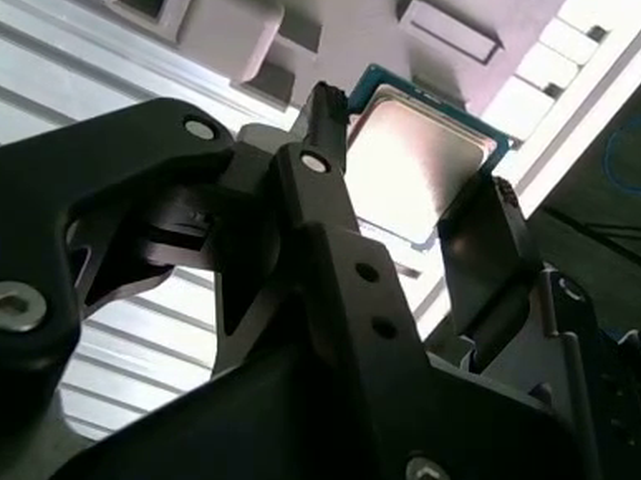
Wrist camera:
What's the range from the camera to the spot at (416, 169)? 14.6 cm
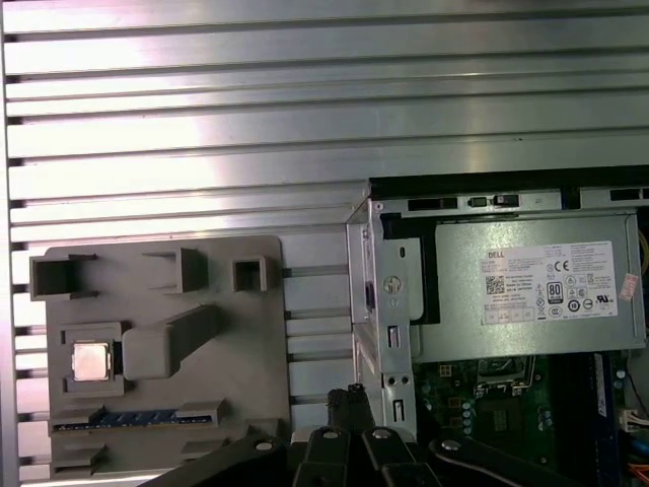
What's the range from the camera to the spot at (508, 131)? 39.0 cm
